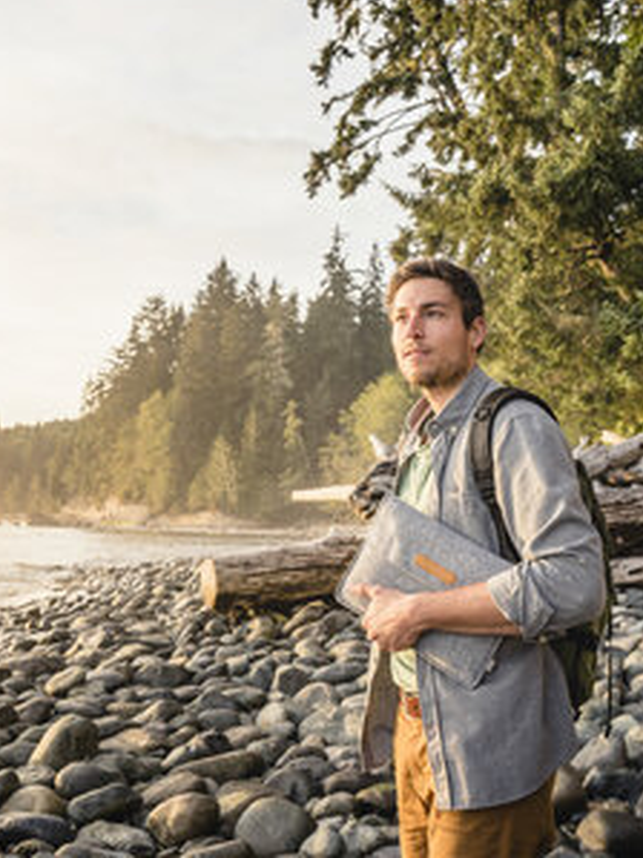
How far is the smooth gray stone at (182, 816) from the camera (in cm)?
346.7
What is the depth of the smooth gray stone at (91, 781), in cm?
390.6
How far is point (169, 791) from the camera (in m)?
3.79
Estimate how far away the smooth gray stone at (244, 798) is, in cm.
364.1
